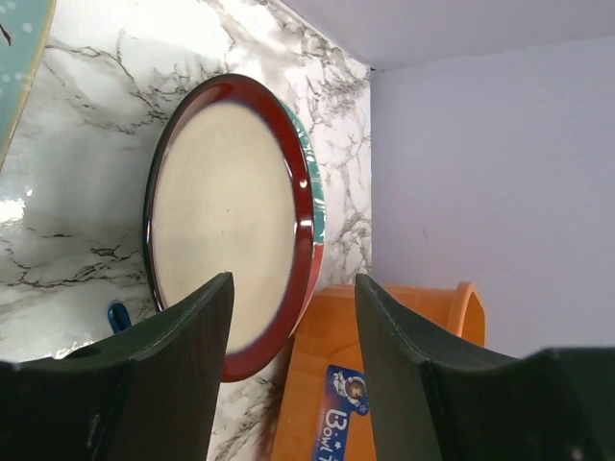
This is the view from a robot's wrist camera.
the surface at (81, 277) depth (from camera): 20.2 centimetres
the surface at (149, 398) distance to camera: 7.4 centimetres
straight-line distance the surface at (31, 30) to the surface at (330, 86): 34.7 centimetres
